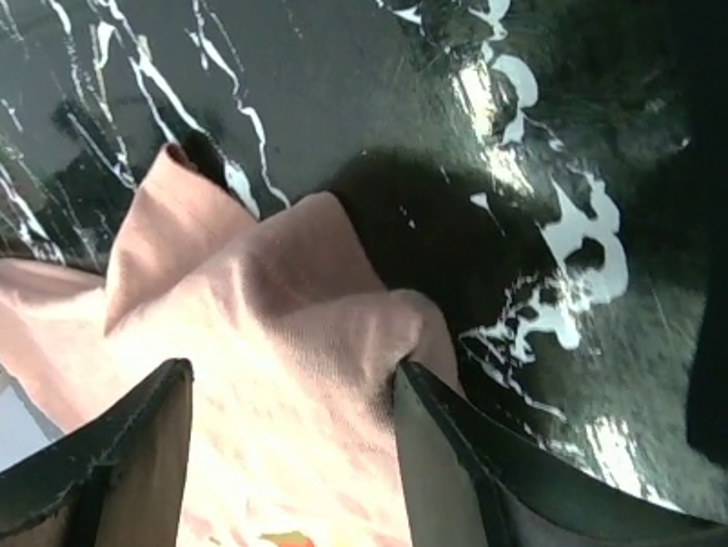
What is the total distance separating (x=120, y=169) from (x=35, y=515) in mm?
208

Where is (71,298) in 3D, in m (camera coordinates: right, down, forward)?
(-0.147, 0.013, 0.346)

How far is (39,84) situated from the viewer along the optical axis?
0.26 meters

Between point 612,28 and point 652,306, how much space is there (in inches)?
1.99

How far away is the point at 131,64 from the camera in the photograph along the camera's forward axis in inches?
8.18

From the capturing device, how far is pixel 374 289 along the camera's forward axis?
18.2 centimetres

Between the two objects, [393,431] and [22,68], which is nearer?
[393,431]

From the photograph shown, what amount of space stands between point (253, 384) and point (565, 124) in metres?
0.10

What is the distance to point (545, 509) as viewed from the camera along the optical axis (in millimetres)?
73

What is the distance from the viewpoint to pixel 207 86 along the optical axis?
18.8 cm

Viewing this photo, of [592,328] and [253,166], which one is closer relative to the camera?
[592,328]

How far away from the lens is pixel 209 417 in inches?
8.12

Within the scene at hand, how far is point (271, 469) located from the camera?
0.640 ft

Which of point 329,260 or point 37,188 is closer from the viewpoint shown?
point 329,260

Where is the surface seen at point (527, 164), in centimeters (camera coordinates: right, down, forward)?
(2.9, -2.0, 13.3)

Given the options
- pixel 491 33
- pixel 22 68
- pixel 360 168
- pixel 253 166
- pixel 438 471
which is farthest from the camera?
pixel 22 68

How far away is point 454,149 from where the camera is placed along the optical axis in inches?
5.60

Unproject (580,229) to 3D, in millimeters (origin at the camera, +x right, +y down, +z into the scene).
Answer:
(39, -8, 133)

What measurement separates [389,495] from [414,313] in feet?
0.16

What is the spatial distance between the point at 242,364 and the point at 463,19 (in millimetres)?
96

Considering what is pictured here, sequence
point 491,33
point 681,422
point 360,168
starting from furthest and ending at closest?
point 360,168 > point 681,422 > point 491,33

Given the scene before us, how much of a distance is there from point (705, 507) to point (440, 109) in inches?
3.86

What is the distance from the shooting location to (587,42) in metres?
0.11
